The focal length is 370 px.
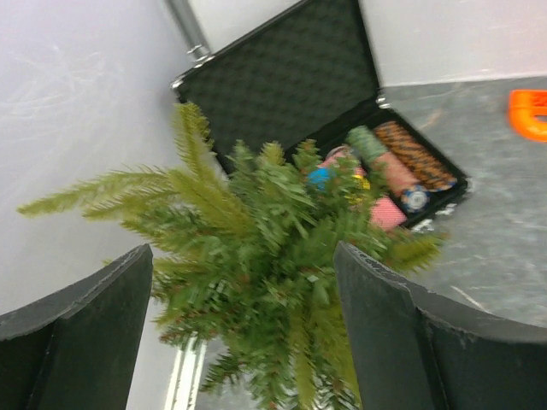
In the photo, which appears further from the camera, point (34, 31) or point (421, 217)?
point (421, 217)

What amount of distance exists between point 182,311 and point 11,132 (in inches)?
9.18

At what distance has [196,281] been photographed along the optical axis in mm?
253

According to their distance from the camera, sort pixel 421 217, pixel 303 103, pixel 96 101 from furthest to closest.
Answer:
pixel 303 103 > pixel 421 217 > pixel 96 101

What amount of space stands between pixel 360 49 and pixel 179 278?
49.1cm

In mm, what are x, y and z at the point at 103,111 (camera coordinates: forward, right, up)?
(439, -208, 115)

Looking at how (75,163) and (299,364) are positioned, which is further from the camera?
(75,163)

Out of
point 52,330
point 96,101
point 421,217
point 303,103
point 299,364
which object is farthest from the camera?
point 303,103

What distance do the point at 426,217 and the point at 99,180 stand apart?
0.455 meters

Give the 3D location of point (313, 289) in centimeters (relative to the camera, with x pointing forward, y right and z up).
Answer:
(22.3, 2.3, -5.0)

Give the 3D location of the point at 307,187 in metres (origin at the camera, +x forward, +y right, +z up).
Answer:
(0.228, 0.020, 0.011)

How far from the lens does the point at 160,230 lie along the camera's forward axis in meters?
0.242

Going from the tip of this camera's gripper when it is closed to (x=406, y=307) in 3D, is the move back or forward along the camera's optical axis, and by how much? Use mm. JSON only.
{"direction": "back", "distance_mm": 61}

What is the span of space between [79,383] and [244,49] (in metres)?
0.510

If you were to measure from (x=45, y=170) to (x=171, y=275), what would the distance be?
0.679ft

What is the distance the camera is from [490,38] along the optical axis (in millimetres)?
599

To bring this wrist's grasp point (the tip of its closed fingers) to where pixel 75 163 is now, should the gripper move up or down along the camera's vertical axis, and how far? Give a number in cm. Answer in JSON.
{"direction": "up", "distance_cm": 6.5}

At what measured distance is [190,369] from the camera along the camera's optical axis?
21.57 inches

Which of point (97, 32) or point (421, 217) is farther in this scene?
point (421, 217)

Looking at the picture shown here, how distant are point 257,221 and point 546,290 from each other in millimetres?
453

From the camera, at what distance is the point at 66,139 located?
0.383 meters

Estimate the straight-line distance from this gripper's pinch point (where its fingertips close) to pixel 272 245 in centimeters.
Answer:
9.8

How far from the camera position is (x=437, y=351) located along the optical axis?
73 millimetres

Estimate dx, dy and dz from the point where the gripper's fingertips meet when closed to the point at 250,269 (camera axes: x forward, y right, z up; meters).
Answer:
(0.099, -0.003, -0.024)

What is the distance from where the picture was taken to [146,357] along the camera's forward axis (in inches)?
20.34

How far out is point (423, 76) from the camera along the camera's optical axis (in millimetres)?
677

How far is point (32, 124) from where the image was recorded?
342mm
